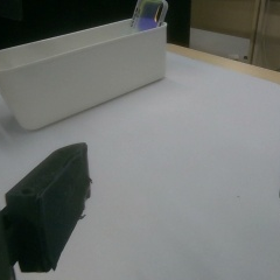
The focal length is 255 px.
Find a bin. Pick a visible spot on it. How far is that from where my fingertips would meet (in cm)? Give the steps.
Where the fingertips would meet: at (181, 154), depth ≈ 11.2 cm
Bin: at (84, 70), depth ≈ 35.4 cm
Forward = object depth - fingertip depth = 35.4 - 11.2 = 24.2 cm
Right of the fingertips ≈ -11.7 cm
Down from the fingertips ≈ -10.3 cm
Distance = √(forward² + right² + down²) = √(24.2² + (-11.7)² + (-10.3)²) = 28.8 cm
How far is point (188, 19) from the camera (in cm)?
120.6
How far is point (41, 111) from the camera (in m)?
0.341
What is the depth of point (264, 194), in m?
0.244
